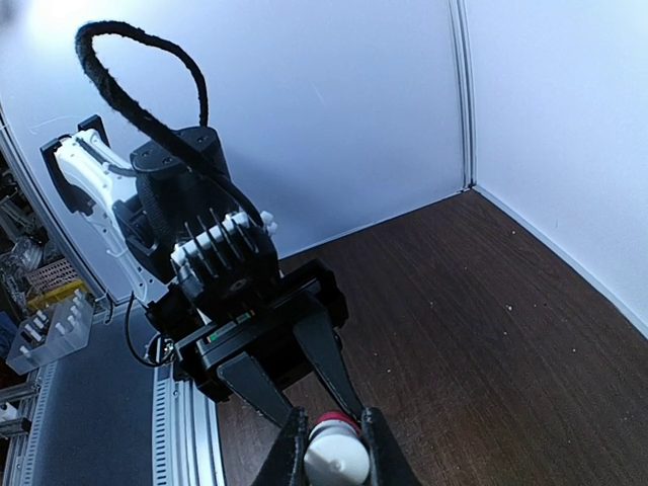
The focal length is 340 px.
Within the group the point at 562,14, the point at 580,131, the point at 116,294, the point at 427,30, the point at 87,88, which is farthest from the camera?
the point at 116,294

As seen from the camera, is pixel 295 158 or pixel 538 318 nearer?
pixel 538 318

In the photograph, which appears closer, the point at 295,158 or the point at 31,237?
the point at 295,158

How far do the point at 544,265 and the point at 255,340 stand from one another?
62.2 centimetres

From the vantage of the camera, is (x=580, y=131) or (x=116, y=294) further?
(x=116, y=294)

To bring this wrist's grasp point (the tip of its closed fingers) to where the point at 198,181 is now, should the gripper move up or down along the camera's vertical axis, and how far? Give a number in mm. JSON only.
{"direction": "up", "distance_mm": 88}

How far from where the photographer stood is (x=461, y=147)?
844 mm

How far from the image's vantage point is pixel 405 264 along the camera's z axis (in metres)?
0.682

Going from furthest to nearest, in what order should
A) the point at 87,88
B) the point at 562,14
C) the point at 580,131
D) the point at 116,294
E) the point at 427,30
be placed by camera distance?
the point at 116,294 > the point at 427,30 > the point at 87,88 > the point at 580,131 > the point at 562,14

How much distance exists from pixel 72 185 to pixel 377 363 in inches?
20.50

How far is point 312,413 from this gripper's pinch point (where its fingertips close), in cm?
43.2

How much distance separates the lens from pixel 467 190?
0.883 meters

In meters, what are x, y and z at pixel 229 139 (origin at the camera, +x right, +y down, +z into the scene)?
(-0.202, -0.207, 0.660)

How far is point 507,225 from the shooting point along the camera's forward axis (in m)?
0.701

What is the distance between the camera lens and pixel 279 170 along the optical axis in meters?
0.732

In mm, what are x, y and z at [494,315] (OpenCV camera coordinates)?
(284, 127, 532)

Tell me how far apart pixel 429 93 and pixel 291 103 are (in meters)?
0.332

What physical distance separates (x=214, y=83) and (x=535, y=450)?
2.637ft

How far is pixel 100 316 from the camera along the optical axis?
2.431ft

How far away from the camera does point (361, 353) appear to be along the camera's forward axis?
21.27 inches

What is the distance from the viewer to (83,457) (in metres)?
0.436

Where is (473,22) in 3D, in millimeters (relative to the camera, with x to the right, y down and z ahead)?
(324, -489, 616)

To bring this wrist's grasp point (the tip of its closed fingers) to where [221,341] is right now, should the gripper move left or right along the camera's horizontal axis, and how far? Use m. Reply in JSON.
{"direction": "left", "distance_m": 0.058}

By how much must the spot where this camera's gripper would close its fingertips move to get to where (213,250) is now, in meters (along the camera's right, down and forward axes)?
(-0.038, -0.051, 0.013)

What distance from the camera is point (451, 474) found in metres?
0.353

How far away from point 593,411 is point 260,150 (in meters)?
0.762

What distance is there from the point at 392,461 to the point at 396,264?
2.093ft
